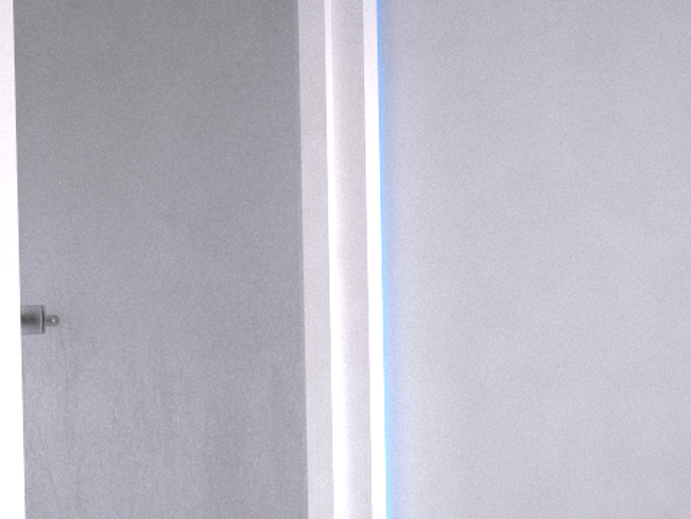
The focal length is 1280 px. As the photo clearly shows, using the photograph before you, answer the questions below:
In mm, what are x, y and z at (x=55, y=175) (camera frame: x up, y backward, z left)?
(173, -2850, 613)

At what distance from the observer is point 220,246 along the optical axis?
105 inches

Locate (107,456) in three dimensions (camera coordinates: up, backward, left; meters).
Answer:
(-0.42, -2.74, 0.50)

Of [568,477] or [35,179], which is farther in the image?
[35,179]

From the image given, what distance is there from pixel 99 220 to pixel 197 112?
320mm

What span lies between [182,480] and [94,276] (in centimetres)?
48

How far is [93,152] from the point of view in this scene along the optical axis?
111 inches

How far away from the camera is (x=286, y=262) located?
8.48ft

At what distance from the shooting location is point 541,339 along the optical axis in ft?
7.94

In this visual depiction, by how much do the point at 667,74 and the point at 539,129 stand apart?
261 millimetres

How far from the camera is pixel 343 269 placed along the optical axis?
2.54m

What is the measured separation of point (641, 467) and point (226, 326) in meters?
0.89

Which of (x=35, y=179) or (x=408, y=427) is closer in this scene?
(x=408, y=427)

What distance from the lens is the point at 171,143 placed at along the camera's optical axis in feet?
8.95

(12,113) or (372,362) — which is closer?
(12,113)

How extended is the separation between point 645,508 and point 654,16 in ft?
2.96

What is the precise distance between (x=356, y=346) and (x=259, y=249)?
286 mm

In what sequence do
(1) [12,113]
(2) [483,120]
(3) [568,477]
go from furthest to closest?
(2) [483,120] → (3) [568,477] → (1) [12,113]

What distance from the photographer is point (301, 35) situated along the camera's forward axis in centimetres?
260

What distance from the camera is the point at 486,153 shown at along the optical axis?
2510 millimetres

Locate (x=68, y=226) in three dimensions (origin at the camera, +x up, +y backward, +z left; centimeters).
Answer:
(7, -282, 58)

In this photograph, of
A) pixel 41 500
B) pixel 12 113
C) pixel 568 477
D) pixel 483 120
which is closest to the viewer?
pixel 12 113

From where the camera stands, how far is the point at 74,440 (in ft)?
9.11
